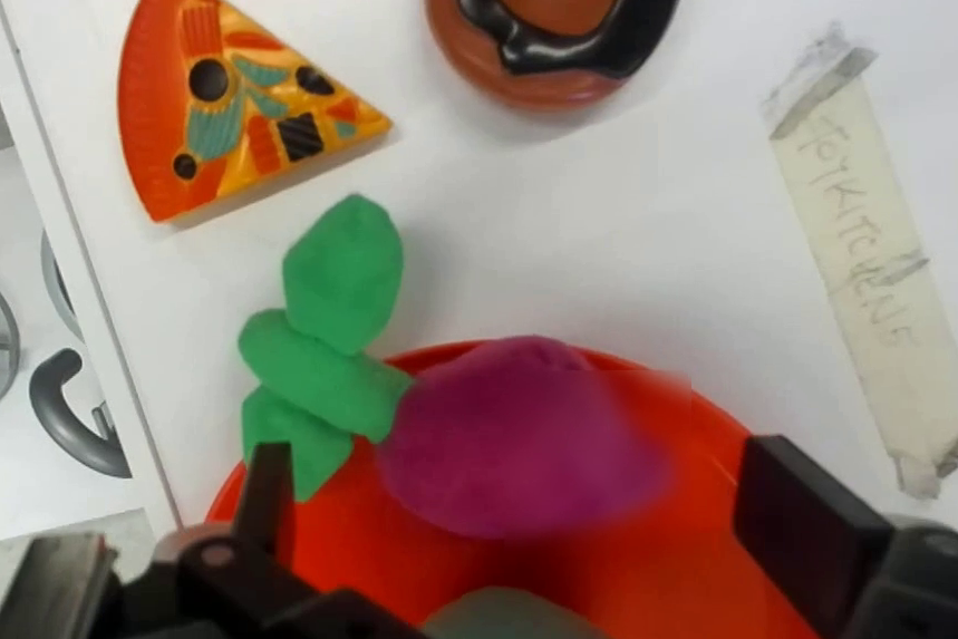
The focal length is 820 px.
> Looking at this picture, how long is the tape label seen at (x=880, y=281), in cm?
The estimate for the length of the tape label seen at (x=880, y=281) is 12.4 centimetres.
